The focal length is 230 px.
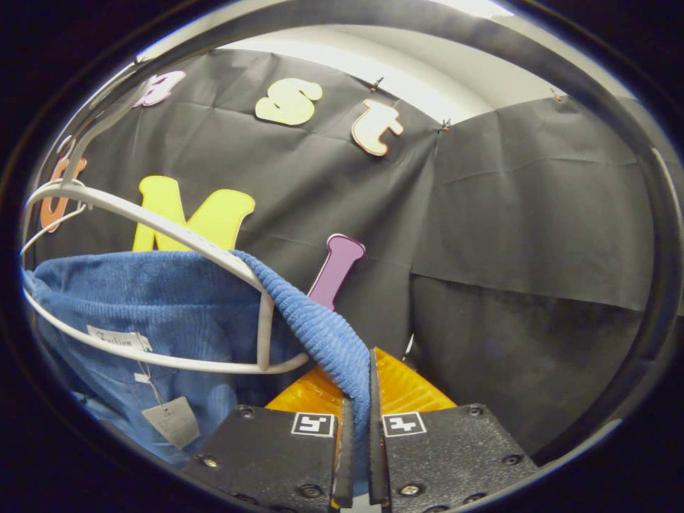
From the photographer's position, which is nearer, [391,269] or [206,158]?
[206,158]

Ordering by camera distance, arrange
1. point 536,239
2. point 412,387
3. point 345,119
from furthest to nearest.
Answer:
point 345,119, point 536,239, point 412,387

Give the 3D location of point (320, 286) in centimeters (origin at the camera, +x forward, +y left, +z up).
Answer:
(63.0, 6.0, -9.7)

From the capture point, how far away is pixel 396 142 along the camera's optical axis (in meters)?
0.691

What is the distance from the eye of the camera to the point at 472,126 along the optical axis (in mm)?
616

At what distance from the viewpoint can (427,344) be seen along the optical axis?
0.644m

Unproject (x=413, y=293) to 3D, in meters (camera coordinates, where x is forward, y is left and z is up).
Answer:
(0.724, -0.240, -0.140)

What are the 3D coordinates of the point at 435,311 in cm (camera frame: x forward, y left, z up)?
(63.2, -28.6, -19.0)

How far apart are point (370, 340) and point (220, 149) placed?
78.4 centimetres

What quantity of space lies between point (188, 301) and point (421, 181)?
2.678 feet

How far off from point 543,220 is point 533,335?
308mm

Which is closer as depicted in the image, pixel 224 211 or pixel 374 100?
pixel 224 211

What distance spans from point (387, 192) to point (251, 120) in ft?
1.613

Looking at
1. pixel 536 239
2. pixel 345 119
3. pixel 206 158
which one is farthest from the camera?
pixel 345 119

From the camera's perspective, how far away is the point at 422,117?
2.439ft

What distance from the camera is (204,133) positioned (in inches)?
17.03

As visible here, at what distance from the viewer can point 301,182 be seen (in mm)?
569

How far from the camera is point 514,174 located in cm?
45.6

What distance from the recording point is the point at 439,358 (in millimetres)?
580

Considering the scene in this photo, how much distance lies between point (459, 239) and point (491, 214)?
13.3cm

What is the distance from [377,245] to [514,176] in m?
0.490

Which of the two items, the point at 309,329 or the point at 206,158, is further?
the point at 206,158

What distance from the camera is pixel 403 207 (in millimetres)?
735
